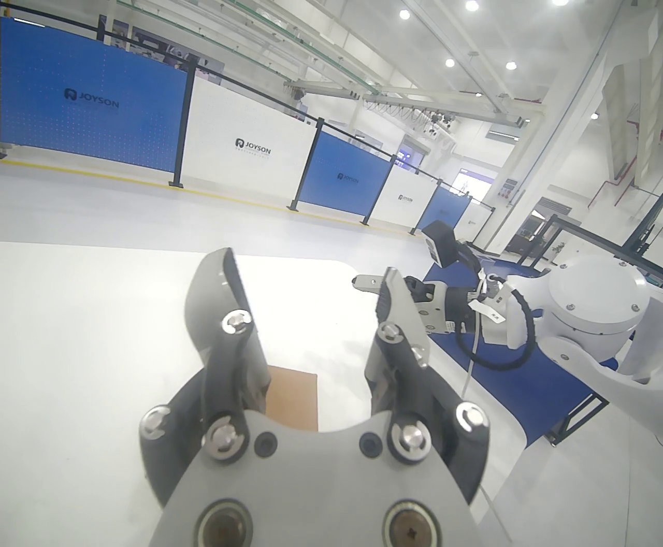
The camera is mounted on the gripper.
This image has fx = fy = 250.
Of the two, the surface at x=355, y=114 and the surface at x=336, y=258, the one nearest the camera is the surface at x=336, y=258.
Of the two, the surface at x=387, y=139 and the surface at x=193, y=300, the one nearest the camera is the surface at x=193, y=300.
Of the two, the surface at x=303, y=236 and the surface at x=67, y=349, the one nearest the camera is the surface at x=67, y=349.
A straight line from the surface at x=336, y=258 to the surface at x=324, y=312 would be 2.10 m long.
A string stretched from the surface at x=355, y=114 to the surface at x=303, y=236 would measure 4.53 m.
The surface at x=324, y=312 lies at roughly 0.52 m from the camera.
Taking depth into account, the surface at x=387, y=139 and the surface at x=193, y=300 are 6.92 m apart.
